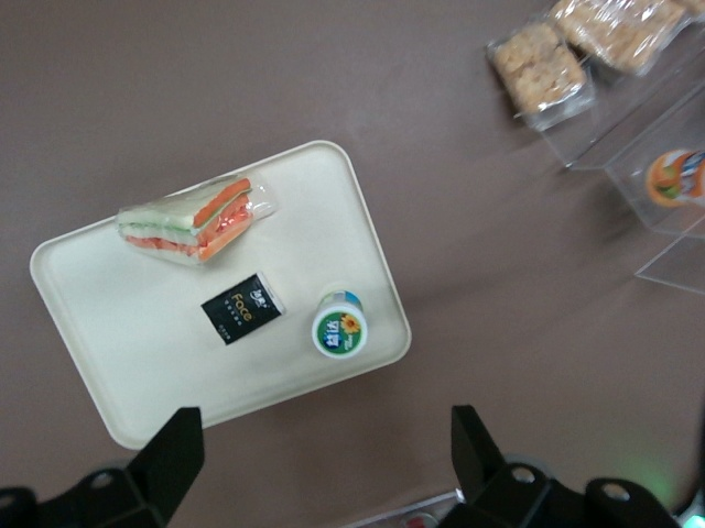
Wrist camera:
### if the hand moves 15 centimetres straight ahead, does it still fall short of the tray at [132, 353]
Yes

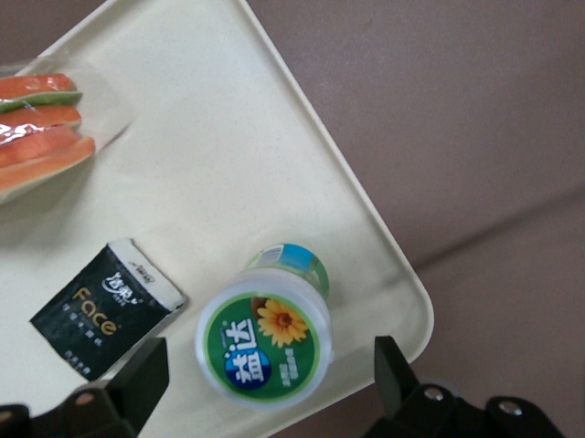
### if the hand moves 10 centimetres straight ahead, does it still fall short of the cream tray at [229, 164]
No

